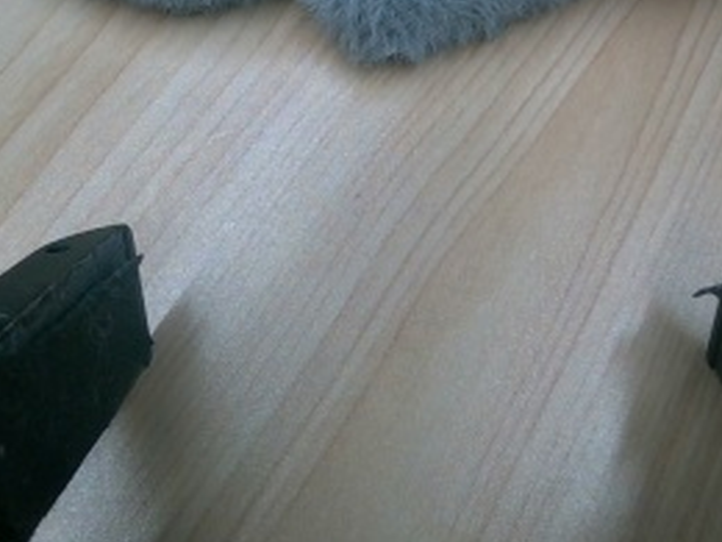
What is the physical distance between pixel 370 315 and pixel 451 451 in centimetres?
2.5

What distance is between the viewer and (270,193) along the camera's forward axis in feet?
0.355

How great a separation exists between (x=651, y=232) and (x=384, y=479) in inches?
2.44

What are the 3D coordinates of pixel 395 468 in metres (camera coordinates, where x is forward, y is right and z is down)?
(0.090, 0.005, 0.029)

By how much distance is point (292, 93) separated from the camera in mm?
117

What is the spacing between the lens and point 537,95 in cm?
11.5

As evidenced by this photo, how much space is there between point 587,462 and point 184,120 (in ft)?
0.301

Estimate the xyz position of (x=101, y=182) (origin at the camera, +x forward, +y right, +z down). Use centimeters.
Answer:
(11.0, -4.7, -1.6)

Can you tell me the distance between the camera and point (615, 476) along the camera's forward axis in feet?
0.289

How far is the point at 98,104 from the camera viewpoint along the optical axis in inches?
4.61

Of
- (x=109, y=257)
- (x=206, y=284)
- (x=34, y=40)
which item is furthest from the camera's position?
(x=34, y=40)

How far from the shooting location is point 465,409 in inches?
3.65

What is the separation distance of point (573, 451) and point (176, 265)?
7.1 centimetres

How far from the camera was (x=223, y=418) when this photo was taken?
0.094 metres

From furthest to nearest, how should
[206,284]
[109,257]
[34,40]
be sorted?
1. [34,40]
2. [206,284]
3. [109,257]

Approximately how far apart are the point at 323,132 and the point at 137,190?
0.035 metres

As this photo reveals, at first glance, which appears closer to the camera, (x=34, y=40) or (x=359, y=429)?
(x=359, y=429)

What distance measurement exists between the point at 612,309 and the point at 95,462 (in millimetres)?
84

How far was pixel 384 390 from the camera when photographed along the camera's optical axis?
0.309ft

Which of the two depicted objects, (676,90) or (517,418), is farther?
(676,90)

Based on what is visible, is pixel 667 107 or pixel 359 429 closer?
pixel 359 429

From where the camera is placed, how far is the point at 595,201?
4.16 inches

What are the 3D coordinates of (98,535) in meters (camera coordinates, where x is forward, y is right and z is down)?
(0.088, -0.037, 0.038)
